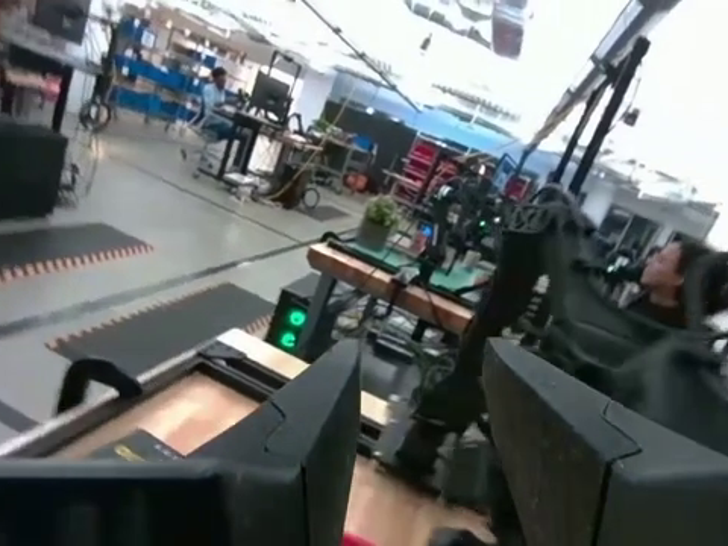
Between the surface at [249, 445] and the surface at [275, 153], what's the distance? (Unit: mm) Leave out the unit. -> 6092
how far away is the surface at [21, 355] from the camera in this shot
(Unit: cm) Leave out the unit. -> 210.3
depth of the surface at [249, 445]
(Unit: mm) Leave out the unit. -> 61
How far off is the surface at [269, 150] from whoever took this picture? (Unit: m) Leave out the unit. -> 5.894
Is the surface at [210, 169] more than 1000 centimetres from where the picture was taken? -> No
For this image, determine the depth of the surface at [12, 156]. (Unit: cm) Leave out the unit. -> 309.0
